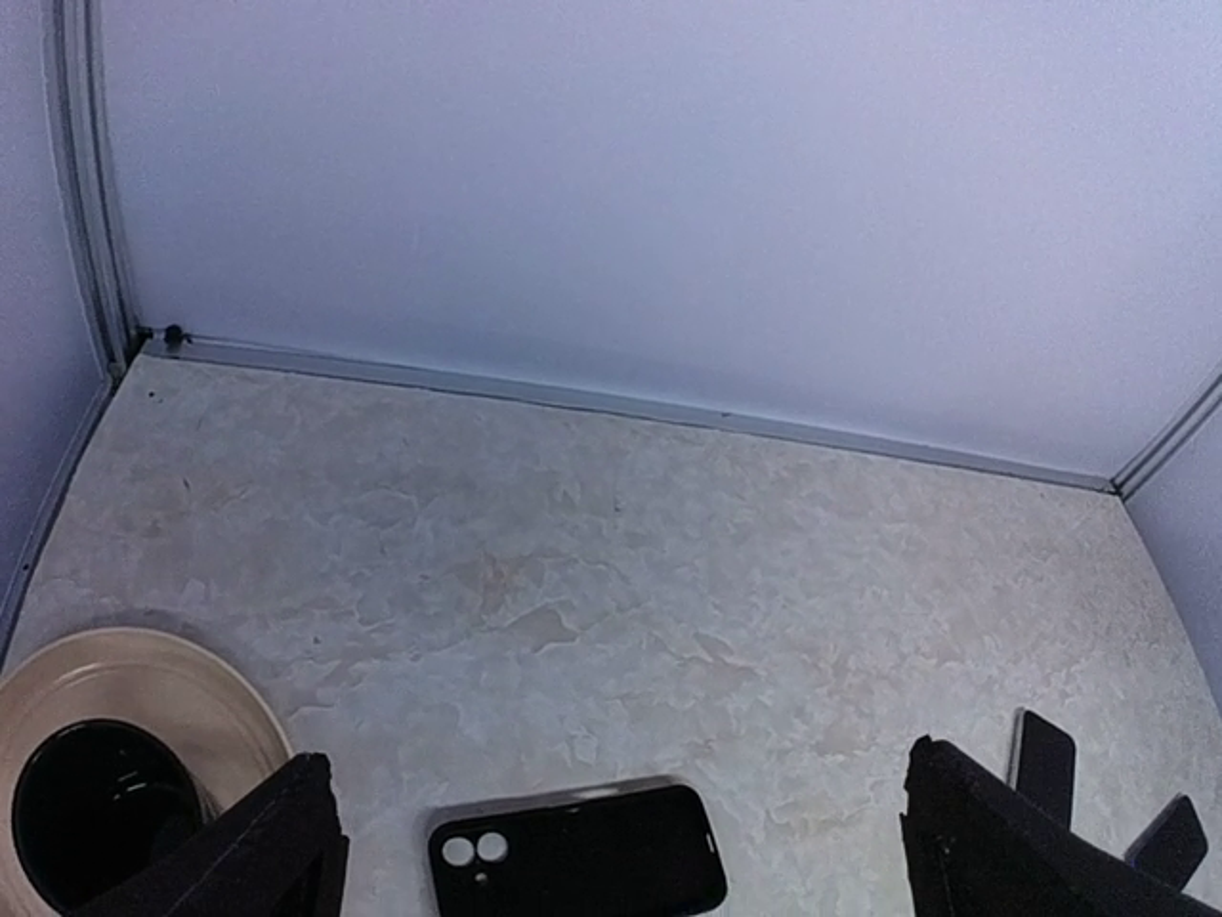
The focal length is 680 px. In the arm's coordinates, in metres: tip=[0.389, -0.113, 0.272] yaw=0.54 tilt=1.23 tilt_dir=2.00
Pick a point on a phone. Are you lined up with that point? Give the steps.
Phone: at (625, 854)
Where the gripper would land if lowered vertically: (461, 914)
Gap right in the picture: about 0.084 m
Gap up in the picture: about 0.038 m
Picture right, in the arm's axes = (cos(yaw), sin(yaw)) = (cos(0.54), sin(0.54)) = (0.858, 0.514)
Picture up, in the arm's axes = (-sin(yaw), cos(yaw)) = (-0.514, 0.858)
Move = gap right * picture right + gap up * picture up = 0.084 * (0.858, 0.514) + 0.038 * (-0.514, 0.858) = (0.053, 0.076) m
Goal = tip + move = (0.389, -0.113) + (0.053, 0.076) = (0.442, -0.037) m
Length of the move = sqrt(0.053^2 + 0.076^2) = 0.093 m
Lined up (within 0.02 m)? 0.093 >= 0.02, so no
